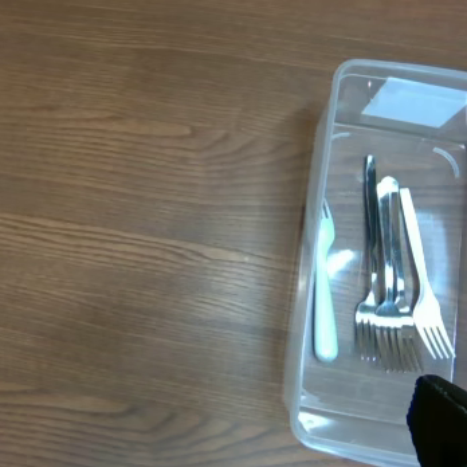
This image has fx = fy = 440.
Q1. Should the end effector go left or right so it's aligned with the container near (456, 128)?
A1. right

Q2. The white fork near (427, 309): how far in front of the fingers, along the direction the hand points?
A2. 27.4 centimeters

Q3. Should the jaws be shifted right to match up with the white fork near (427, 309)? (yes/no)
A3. yes

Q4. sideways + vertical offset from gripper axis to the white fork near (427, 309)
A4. right 21.8 centimeters, then down 17.6 centimeters

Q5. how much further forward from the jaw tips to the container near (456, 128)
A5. 36.6 centimeters

